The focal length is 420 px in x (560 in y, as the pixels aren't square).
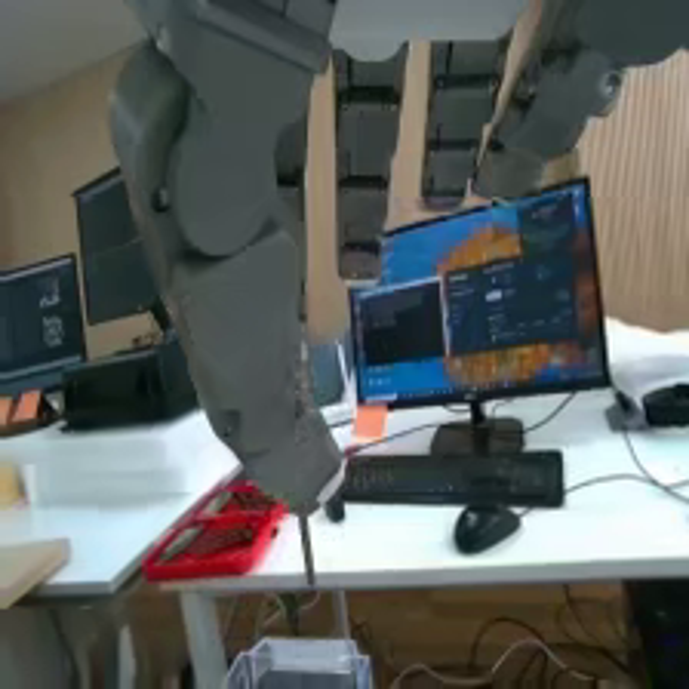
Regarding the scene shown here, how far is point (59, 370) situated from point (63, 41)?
280.0 centimetres

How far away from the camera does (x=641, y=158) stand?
6.949 ft

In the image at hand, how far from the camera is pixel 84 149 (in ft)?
10.812

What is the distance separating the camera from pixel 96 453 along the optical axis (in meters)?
1.083

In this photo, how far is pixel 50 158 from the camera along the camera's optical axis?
3361 mm

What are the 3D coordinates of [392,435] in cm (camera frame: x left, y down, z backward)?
(-11.2, 18.2, -110.3)

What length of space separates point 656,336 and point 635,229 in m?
1.549

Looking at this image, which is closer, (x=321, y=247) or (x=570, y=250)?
(x=570, y=250)

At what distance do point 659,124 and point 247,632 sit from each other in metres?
2.645

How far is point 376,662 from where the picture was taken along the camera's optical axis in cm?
151.0

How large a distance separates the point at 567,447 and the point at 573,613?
989mm

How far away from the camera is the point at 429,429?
108.8 cm

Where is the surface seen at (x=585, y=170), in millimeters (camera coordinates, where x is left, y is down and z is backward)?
(-1231, -674, -2173)

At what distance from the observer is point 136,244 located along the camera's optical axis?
3.804ft

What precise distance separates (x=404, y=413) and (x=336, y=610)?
0.605 meters

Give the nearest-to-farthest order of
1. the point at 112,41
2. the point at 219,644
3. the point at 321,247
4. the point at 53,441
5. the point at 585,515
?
the point at 585,515, the point at 219,644, the point at 53,441, the point at 321,247, the point at 112,41

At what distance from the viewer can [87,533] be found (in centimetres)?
93.8

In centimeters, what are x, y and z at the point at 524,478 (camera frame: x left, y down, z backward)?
(-30.8, 18.0, -73.7)

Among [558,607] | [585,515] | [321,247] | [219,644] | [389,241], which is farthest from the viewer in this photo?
[321,247]

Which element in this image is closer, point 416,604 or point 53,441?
point 53,441

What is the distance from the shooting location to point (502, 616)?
1588 mm

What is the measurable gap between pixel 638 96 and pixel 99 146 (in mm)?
3605

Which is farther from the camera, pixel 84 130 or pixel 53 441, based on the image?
pixel 84 130
